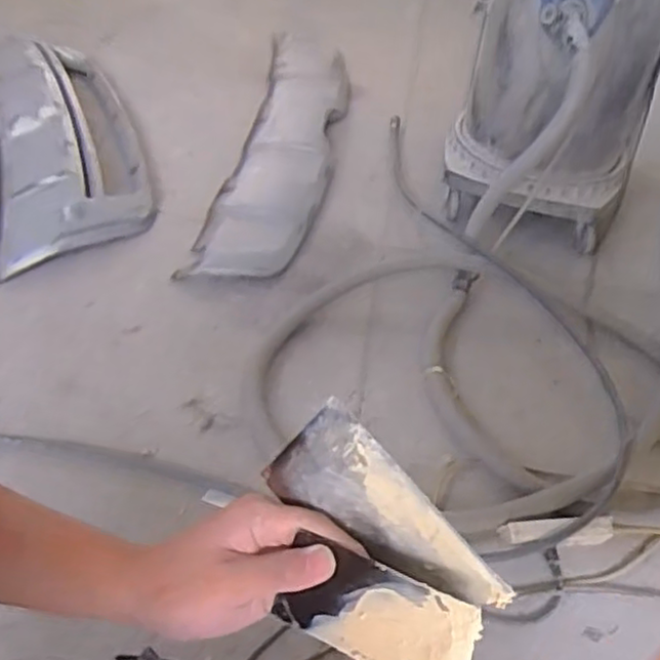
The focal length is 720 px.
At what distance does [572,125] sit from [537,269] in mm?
285

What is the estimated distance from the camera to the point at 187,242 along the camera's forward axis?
59.12 inches

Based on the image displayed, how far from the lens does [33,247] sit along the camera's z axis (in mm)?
1420

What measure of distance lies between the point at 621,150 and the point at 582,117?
181mm

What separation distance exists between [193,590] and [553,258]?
4.352 ft

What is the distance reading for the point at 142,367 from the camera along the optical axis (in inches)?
49.48

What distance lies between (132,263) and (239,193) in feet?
0.974

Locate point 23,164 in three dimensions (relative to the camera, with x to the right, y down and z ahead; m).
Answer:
(-0.646, -0.341, 1.572)

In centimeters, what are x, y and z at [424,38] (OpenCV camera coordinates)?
(27.8, -83.9, 220.7)

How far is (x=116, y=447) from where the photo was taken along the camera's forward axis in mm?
1102

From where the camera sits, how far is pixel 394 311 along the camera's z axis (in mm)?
1323

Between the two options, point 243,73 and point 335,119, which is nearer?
point 335,119

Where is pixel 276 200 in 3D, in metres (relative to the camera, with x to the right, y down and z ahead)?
(-0.116, -0.274, 1.598)

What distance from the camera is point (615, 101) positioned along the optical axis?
4.827 feet

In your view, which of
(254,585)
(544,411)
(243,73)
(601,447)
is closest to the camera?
(254,585)

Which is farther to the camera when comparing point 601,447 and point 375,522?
point 601,447

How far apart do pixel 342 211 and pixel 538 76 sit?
1.649ft

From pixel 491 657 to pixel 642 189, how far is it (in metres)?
1.199

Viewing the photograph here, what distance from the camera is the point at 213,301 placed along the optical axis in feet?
4.478

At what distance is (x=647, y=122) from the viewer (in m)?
1.577

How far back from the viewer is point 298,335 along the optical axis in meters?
1.255

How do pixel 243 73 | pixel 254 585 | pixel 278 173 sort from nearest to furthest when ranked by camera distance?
pixel 254 585 → pixel 278 173 → pixel 243 73

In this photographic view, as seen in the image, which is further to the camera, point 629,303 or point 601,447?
point 629,303
